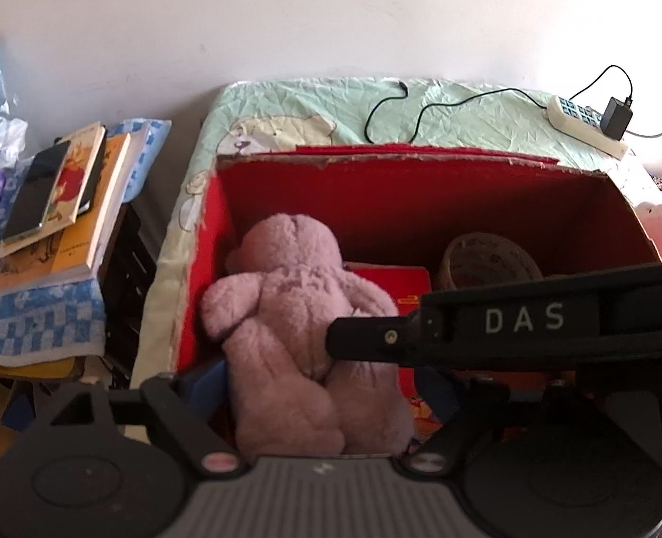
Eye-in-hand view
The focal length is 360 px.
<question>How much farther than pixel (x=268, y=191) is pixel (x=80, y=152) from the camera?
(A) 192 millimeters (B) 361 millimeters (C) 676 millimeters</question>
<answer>A</answer>
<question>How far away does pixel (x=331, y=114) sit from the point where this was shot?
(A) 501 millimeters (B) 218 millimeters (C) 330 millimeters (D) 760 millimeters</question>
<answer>A</answer>
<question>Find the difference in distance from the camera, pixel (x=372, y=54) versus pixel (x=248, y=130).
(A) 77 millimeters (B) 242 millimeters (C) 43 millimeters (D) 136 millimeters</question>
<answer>A</answer>
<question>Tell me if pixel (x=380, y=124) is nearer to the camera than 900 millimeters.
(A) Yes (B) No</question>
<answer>A</answer>
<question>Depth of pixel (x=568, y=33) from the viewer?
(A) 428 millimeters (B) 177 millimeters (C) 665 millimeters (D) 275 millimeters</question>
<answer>A</answer>
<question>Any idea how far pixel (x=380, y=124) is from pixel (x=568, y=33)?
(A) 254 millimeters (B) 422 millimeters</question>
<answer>B</answer>
